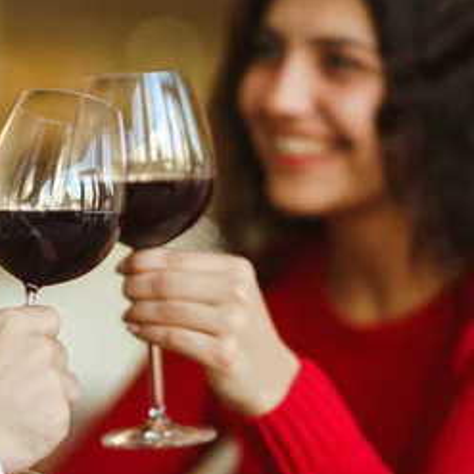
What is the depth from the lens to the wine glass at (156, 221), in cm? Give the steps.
Opposite edges: (149, 71), (165, 448)
Physical size parallel to the image plane ≈ 32.2 cm
Apparent size = √((165 - 149)² + (448 - 71)²) = 377 px
Focal length ≈ 1480 px
Depth = focal length × physical size / apparent size = 1480 × 32.2 / 377 = 126.4 cm
